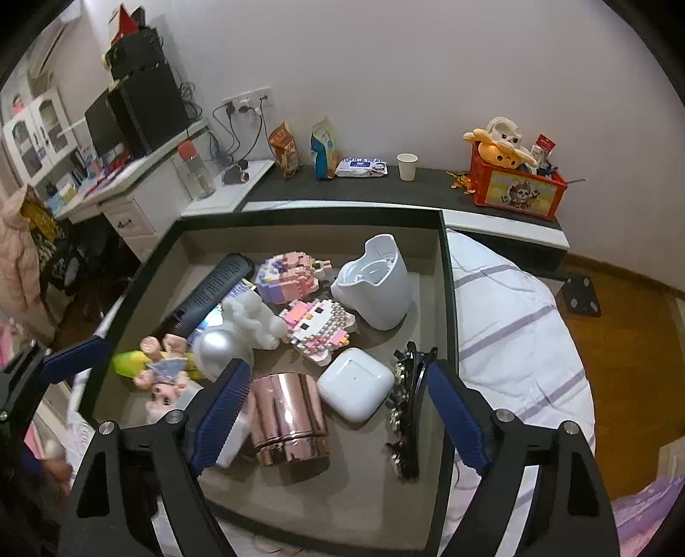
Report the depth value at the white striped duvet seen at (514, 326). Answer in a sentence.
The estimated depth of the white striped duvet seen at (514, 326) from the camera is 0.182 m.
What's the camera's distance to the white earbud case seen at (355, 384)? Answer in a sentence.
From the lens, the white earbud case seen at (355, 384) is about 0.157 m away.
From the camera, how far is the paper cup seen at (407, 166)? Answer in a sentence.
Along the camera's viewing axis, the paper cup seen at (407, 166) is 0.842 m out.
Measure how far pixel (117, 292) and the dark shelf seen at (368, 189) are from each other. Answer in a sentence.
The actual distance between pixel (117, 292) and the dark shelf seen at (368, 189) is close to 1.783 m.
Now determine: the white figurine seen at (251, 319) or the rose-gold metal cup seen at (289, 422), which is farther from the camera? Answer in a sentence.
Between the white figurine seen at (251, 319) and the rose-gold metal cup seen at (289, 422), the greater distance from the camera belongs to the white figurine.
